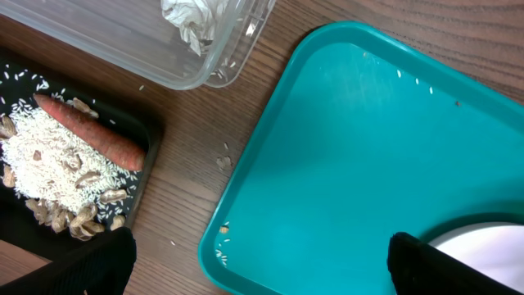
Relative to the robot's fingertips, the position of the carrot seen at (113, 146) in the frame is higher.
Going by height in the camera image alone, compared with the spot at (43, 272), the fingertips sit higher.
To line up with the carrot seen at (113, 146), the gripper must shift left.
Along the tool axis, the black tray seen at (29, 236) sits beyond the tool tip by 16 centimeters.
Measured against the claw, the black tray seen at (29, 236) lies left.
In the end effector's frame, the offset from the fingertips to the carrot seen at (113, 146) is 14 centimeters to the left, 4 centimeters down and 15 centimeters forward.
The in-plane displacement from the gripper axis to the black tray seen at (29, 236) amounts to 27 centimeters to the left and 15 centimeters down.
